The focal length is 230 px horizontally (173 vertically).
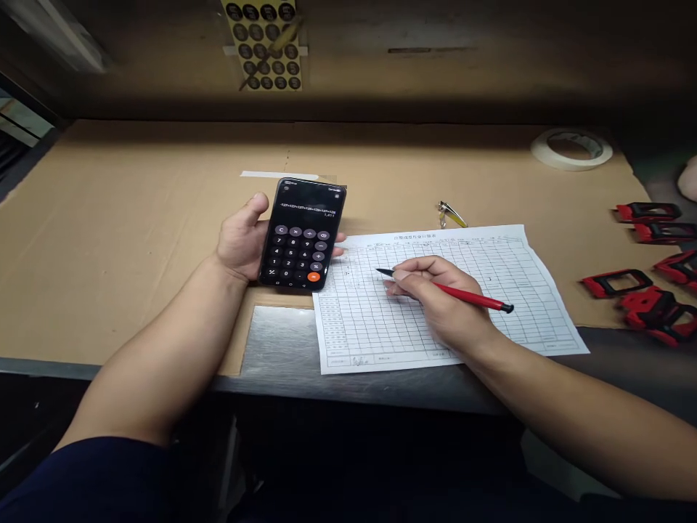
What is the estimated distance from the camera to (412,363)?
0.257 m

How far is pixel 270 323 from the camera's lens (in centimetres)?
27.3

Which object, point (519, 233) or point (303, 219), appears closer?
point (303, 219)

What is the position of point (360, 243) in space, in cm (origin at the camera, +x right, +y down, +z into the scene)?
(1.4, -3.2, 32.0)

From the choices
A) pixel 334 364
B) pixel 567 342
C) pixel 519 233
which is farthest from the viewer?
pixel 519 233

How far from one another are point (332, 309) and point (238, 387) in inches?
6.08

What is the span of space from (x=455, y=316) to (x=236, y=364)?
0.239 metres

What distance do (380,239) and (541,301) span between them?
0.699ft

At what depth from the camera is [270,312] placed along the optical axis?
0.908 ft

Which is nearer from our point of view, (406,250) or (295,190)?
(295,190)

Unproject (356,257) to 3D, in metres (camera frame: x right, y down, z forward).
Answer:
(0.010, -0.007, 0.315)

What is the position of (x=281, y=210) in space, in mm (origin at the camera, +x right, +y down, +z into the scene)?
(-75, -76, 245)

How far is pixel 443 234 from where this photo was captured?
0.336 m

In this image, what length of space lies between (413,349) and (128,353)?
0.918 ft

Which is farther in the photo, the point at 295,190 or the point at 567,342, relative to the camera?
the point at 567,342

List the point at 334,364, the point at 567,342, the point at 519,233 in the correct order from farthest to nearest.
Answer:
1. the point at 519,233
2. the point at 567,342
3. the point at 334,364

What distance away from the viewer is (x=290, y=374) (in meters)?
0.255

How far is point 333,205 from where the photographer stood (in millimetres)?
259

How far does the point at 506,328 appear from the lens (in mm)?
296

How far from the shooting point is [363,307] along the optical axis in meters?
0.279

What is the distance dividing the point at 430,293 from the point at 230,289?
0.651ft

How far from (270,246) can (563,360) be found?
37.1 centimetres

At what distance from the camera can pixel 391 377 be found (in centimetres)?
26.8
